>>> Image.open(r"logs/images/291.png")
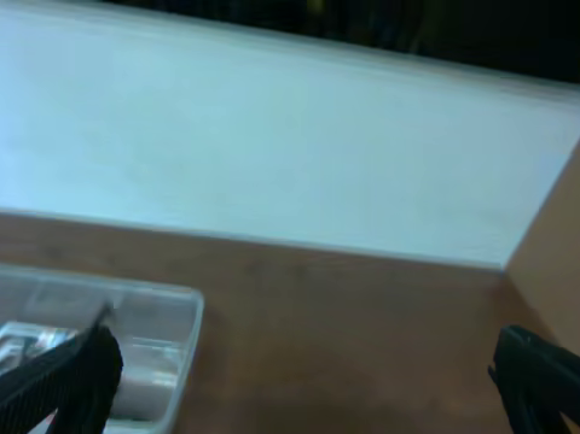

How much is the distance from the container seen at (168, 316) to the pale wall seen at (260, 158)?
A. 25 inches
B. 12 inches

B.

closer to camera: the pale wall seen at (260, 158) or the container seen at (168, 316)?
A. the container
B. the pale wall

A.

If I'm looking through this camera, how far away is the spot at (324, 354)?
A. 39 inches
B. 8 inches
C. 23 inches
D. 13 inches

C.

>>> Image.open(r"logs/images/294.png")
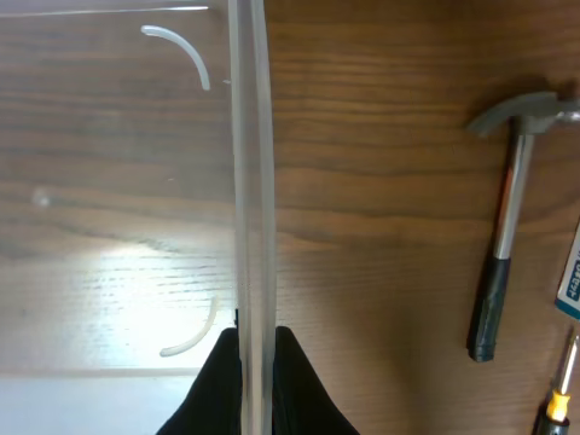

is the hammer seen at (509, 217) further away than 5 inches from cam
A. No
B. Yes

B.

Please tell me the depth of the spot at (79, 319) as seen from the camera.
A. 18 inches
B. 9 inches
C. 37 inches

B.

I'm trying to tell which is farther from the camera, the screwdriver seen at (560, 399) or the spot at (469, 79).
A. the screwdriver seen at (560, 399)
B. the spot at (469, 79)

A.

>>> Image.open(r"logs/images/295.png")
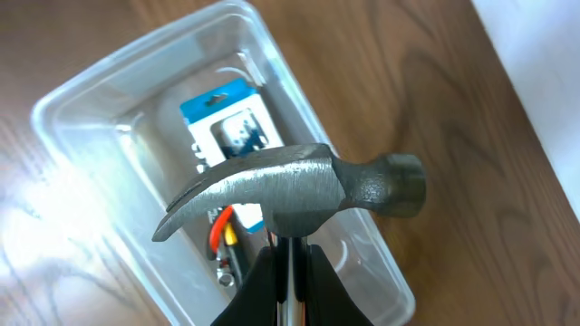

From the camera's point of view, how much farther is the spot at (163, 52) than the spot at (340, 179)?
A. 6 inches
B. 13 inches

A.

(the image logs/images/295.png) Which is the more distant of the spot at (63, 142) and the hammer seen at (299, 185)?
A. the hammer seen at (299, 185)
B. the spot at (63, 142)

B.

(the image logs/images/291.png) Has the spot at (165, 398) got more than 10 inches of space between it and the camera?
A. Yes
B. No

A.

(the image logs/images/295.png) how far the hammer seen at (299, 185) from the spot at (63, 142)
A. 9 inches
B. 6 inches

A.

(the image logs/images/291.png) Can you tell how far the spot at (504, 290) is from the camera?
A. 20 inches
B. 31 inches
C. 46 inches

B.

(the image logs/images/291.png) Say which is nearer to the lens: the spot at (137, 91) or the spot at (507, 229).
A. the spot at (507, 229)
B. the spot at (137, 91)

B.

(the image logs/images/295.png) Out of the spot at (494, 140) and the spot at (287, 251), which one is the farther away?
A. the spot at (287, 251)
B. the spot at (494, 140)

B.

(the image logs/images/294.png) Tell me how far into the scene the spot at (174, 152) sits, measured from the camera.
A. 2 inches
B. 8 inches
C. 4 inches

B.

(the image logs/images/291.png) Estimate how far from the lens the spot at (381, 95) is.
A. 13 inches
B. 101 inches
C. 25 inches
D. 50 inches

C.

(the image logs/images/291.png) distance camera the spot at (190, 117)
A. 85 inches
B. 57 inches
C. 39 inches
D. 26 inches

D.

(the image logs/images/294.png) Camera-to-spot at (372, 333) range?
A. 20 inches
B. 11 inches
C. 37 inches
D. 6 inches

B.

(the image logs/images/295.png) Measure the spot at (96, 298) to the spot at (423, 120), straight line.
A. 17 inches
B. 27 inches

A.

